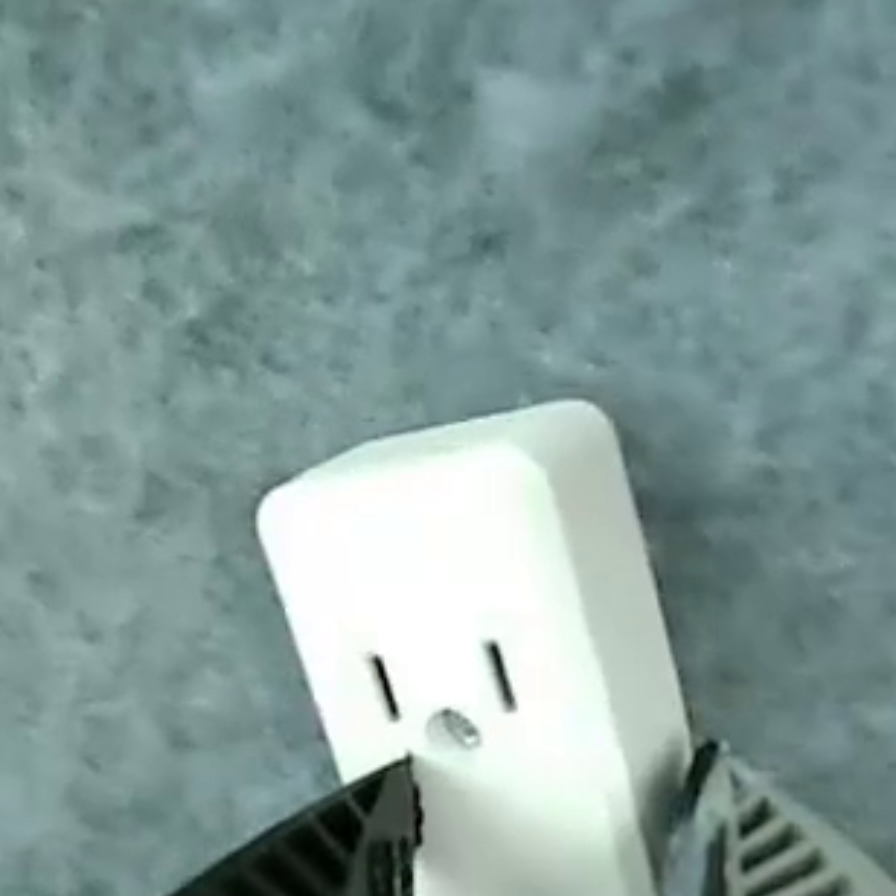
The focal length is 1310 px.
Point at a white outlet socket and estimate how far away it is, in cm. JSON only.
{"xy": [466, 626], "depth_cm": 11.6}
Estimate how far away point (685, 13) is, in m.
0.11
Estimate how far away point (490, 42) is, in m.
0.12
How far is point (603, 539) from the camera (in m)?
0.12
